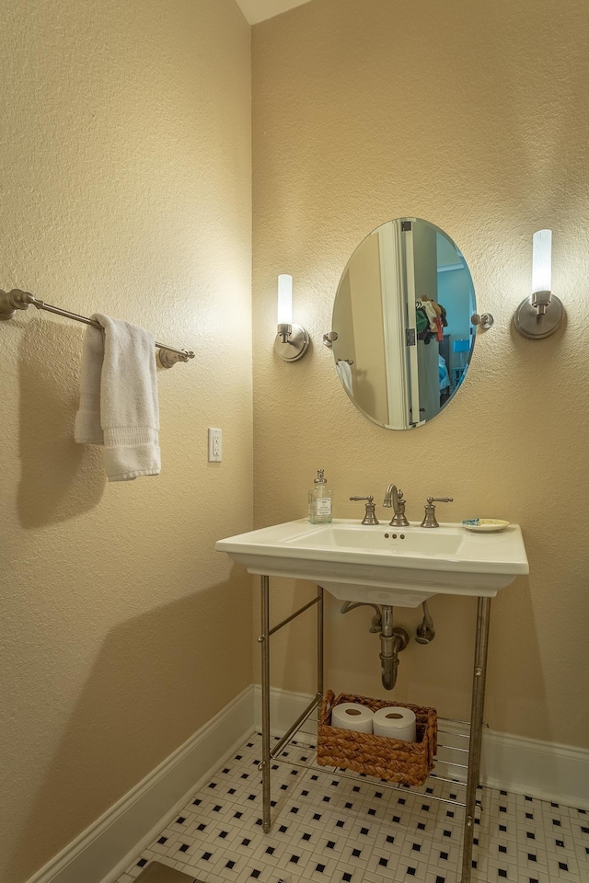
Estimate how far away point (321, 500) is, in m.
1.65
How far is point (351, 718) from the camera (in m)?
1.43
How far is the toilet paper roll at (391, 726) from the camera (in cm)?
139.6
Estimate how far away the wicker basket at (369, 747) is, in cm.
131.8
